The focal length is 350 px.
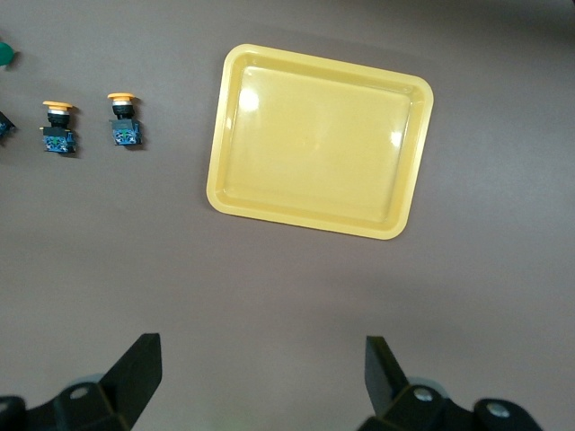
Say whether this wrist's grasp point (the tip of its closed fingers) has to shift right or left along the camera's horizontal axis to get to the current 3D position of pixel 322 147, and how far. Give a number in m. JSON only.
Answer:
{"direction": "right", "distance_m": 0.064}

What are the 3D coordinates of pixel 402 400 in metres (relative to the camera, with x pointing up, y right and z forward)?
(-0.055, 0.034, 0.103)

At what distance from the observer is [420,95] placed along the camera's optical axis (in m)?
0.55

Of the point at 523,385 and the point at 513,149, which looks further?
the point at 523,385

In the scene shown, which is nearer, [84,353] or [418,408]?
[418,408]

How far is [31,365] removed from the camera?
2.051ft

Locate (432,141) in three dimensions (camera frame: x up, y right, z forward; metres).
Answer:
(0.127, 0.240, 0.582)

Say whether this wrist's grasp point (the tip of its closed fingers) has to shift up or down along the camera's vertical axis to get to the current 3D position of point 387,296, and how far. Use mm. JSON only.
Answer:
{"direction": "down", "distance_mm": 83}

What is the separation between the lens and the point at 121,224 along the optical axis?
23.27 inches

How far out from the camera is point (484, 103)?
22.60 inches

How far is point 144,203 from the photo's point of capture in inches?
23.09

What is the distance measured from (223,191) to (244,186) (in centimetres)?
3.7

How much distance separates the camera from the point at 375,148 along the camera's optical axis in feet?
1.91

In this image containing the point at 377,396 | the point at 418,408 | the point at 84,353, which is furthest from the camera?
the point at 84,353

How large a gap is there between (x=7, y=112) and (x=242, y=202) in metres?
0.41

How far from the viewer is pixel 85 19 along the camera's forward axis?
541 mm

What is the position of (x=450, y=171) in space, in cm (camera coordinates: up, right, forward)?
(7.8, 27.4, 58.9)

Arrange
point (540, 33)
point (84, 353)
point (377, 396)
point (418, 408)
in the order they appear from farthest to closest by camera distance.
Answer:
point (84, 353) → point (540, 33) → point (377, 396) → point (418, 408)

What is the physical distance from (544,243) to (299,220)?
1.442 feet

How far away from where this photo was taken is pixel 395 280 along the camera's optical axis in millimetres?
616

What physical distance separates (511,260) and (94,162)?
29.20 inches

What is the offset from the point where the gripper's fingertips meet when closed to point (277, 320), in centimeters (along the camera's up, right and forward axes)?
(-12.5, -1.2, 45.8)

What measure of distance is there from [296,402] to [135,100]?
0.61m

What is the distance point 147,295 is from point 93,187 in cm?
20.7

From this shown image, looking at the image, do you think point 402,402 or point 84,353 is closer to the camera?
point 402,402

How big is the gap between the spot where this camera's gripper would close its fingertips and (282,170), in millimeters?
442

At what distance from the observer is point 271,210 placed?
0.58 meters
